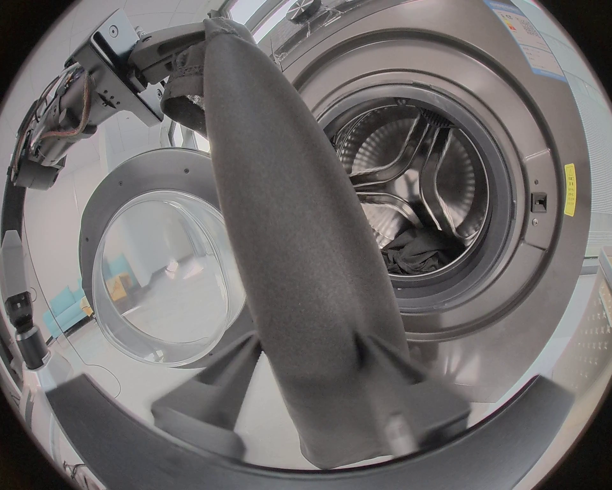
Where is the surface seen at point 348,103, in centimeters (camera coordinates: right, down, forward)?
(5.1, -17.2, 16.2)

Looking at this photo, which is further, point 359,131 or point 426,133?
point 359,131

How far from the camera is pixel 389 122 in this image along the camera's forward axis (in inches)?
14.49

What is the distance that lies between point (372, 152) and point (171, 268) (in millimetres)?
569

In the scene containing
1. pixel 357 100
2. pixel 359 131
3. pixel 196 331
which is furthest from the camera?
pixel 359 131

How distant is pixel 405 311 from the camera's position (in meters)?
0.233

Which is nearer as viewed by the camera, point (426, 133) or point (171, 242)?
point (171, 242)

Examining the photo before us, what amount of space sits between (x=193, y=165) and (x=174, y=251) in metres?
0.152

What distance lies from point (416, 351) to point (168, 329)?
0.479 meters

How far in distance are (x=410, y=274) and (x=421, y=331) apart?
0.110m

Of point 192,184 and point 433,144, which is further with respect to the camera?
point 433,144

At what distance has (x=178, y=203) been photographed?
0.757 ft

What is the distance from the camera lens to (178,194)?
0.228 metres

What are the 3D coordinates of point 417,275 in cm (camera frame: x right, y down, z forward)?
(20.8, 5.8, 27.4)

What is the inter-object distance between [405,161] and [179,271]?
0.565m

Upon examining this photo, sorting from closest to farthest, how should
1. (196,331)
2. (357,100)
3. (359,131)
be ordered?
(357,100) → (196,331) → (359,131)

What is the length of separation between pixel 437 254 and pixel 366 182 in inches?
11.54

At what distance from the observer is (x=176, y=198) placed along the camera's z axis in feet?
0.749

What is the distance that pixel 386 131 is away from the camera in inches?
15.06

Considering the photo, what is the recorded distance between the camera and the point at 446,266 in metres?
0.229

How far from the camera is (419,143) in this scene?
1.063 feet

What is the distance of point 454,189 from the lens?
0.319 metres

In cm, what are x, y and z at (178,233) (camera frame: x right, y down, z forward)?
(-21.8, -2.0, 24.1)
